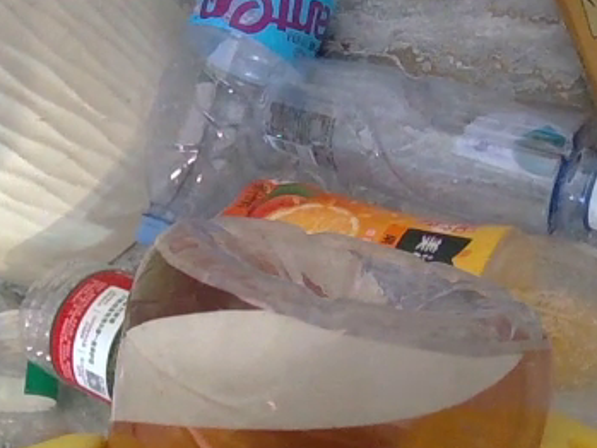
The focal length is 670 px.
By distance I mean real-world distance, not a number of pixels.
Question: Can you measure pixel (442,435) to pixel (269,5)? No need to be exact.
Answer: 0.30 metres

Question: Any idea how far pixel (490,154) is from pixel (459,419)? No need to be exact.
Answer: 0.21 metres

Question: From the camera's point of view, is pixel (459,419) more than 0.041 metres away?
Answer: yes

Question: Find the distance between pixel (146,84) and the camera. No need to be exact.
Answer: 0.36 metres

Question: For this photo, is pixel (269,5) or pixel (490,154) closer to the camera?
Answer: pixel (490,154)

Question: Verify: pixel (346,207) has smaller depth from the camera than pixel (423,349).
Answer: no

